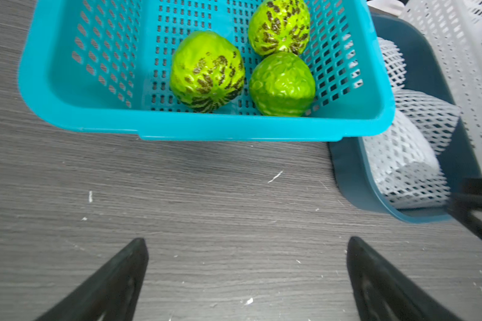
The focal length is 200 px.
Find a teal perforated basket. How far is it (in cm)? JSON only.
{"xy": [230, 133], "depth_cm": 13.1}
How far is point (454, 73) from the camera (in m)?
0.271
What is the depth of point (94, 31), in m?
0.169
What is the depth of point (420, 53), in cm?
28.9
